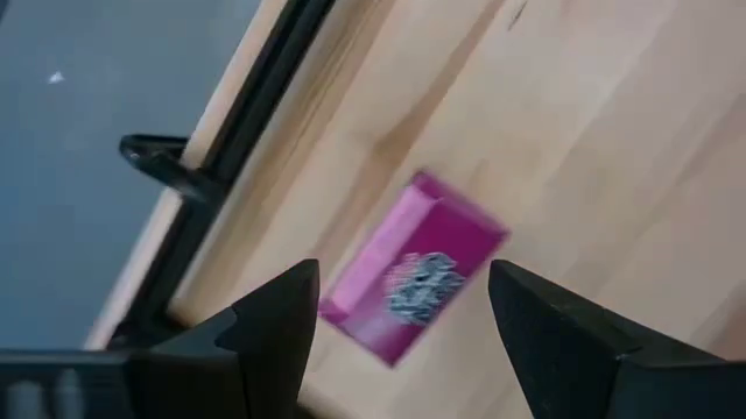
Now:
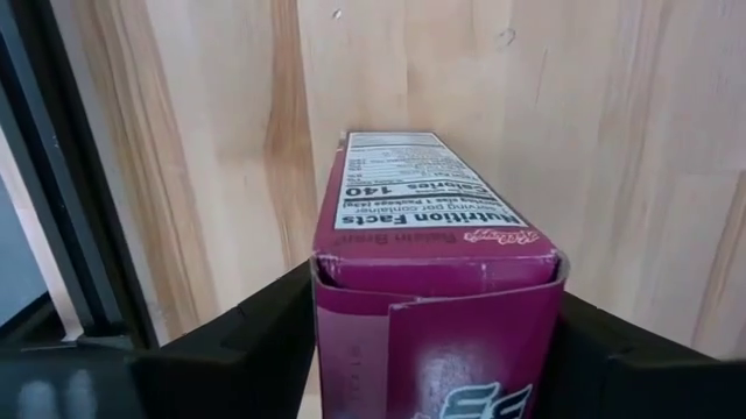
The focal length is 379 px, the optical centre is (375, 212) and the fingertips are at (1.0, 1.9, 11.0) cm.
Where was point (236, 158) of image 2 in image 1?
[356, 138]
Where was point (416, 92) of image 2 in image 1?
[479, 174]
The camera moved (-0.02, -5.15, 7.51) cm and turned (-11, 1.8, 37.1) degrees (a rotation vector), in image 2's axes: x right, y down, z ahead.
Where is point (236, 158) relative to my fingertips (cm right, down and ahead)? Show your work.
Same point in image 1: (356, 138)
Lens distortion: small
Corrected for the turn = (356, 138) rotated by (11, -1.8, -37.1) degrees = (277, 96)
Shift in y = 96 - 158 = -62 px
Pixels from centre = 96 - 212 = -116 px
Depth = (focal length * move down - pixels from centre * move ahead) / shift = (379 * (-5.15) - (-116) * 7.51) / (-62) = (-1951.85 - (-871.16)) / (-62) = -1080.69 / (-62) = 17.4 cm
Right of the camera = (x - centre x) * depth / focal length = (236 - 375) * 17.4 / 379 = -6.4 cm
Down from the camera = (y - centre y) * depth / focal length = (158 - 212) * 17.4 / 379 = -2.5 cm
Offset = (right, down, depth) - fingertips = (-6.4, -2.5, 17.4) - (1.0, 1.9, 11.0) = (-7.4, -4.4, 6.4) cm
Between the fingers? no
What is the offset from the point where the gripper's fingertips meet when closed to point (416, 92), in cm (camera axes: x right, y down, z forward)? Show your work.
Same point in image 1: (479, 174)
Lens distortion: small
Corrected for the turn = (479, 174) rotated by (11, -1.8, -37.1) degrees = (403, 49)
Shift in y = 49 - 92 = -43 px
Pixels from centre = 49 - 212 = -163 px
Depth = (focal length * move down - pixels from centre * move ahead) / shift = (379 * (-5.15) - (-163) * 7.51) / (-43) = (-1951.85 - (-1224.13)) / (-43) = -727.72 / (-43) = 16.9 cm
Right of the camera = (x - centre x) * depth / focal length = (416 - 375) * 16.9 / 379 = 1.8 cm
Down from the camera = (y - centre y) * depth / focal length = (92 - 212) * 16.9 / 379 = -5.4 cm
Offset = (right, down, depth) - fingertips = (1.8, -5.4, 16.9) - (1.0, 1.9, 11.0) = (0.8, -7.3, 5.9) cm
Between the fingers? no
